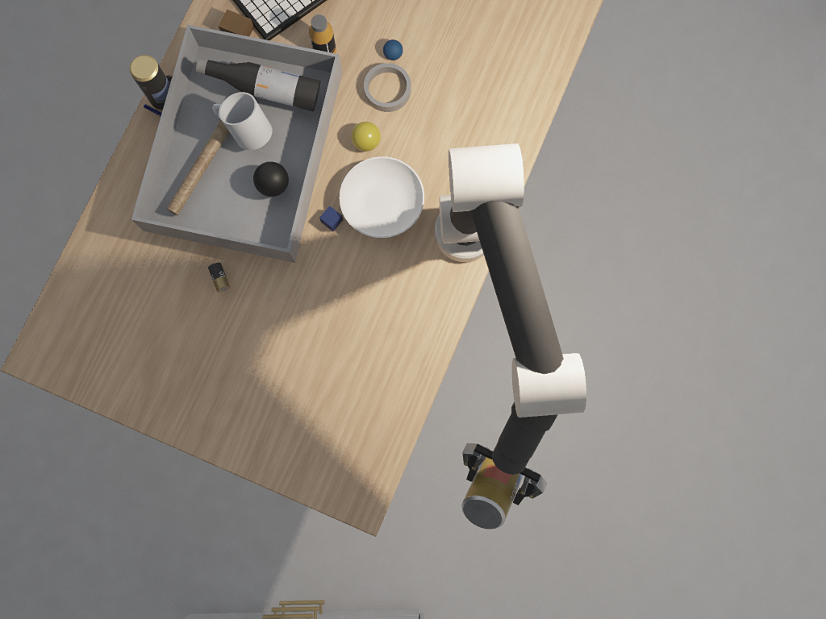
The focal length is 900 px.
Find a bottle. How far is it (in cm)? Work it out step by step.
Pixel: (322, 35)
Edge pixels: (317, 14), (324, 51)
Size in the image = sqrt((324 - 317)^2 + (51 - 14)^2) = 38 px
Physical size: about 7.3 cm
Depth = focal length * physical size / size in the image = 900 * 7.3 / 38 = 172.9 cm
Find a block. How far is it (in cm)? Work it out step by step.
Pixel: (235, 23)
Edge pixels: (222, 19), (251, 31)
Size in the image = sqrt((251 - 222)^2 + (31 - 19)^2) = 31 px
Physical size: about 6.3 cm
Depth = focal length * physical size / size in the image = 900 * 6.3 / 31 = 182.9 cm
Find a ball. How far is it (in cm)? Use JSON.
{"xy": [365, 136], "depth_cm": 170.9}
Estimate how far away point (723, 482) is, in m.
2.505
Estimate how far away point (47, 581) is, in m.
2.465
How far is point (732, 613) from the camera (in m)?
2.437
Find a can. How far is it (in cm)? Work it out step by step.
Pixel: (150, 80)
Edge pixels: (136, 57), (165, 100)
Size in the image = sqrt((165 - 136)^2 + (100 - 57)^2) = 52 px
Physical size: about 9.9 cm
Depth = focal length * physical size / size in the image = 900 * 9.9 / 52 = 171.3 cm
